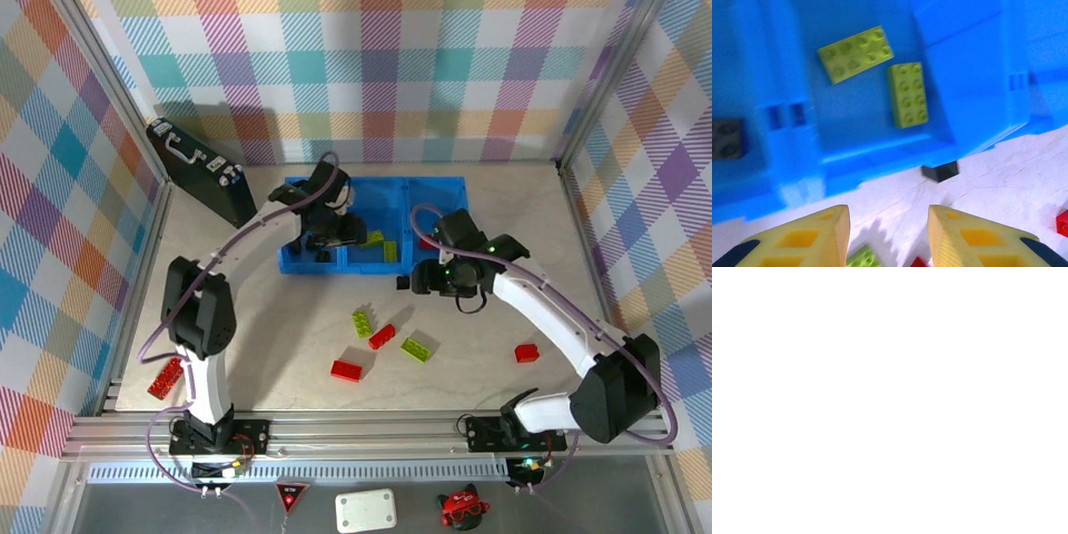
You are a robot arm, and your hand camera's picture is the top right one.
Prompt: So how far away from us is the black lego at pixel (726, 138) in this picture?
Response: 162 mm

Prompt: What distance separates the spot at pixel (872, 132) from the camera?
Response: 229 mm

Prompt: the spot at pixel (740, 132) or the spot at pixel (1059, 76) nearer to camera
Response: The spot at pixel (740, 132)

